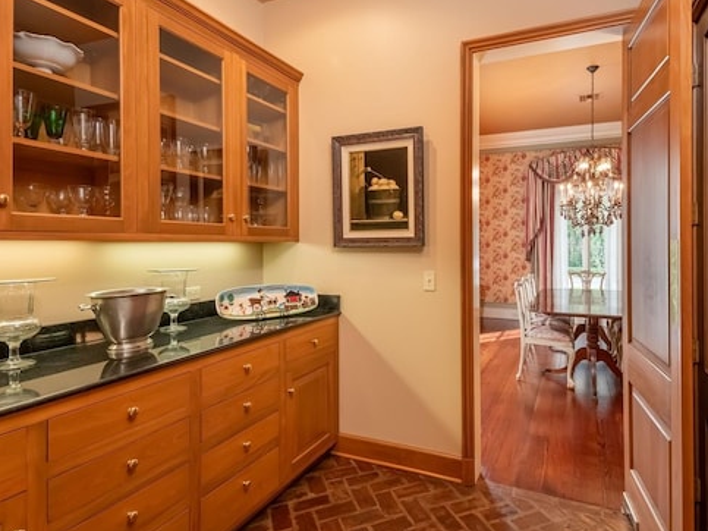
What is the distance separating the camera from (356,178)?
8.34 feet

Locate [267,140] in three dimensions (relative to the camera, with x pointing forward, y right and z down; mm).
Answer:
(2591, -534, -802)

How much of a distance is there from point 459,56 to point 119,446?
2.43 meters

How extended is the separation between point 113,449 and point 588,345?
3893 mm

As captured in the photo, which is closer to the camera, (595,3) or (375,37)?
(595,3)

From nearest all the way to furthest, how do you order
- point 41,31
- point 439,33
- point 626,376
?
point 41,31, point 626,376, point 439,33

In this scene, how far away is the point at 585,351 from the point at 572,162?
131 inches

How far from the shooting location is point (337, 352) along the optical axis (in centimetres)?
269

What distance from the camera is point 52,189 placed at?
1.66 metres

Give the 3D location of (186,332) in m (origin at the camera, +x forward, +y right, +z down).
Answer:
(2.14, -0.83, 0.33)

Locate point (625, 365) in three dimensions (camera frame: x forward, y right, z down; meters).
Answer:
(1.89, 1.36, 0.50)

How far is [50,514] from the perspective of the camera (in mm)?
1314

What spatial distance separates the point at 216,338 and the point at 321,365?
2.50 ft

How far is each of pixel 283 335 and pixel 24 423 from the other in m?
1.12

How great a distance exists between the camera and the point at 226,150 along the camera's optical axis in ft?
7.39

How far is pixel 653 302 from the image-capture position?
146cm

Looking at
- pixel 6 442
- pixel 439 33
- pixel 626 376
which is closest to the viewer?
pixel 6 442

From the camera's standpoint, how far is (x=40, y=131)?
160 centimetres

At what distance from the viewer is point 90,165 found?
1.75m

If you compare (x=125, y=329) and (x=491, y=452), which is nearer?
(x=125, y=329)

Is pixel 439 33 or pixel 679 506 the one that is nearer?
pixel 679 506

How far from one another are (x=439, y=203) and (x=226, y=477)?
1747mm

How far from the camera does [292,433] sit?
2287 mm
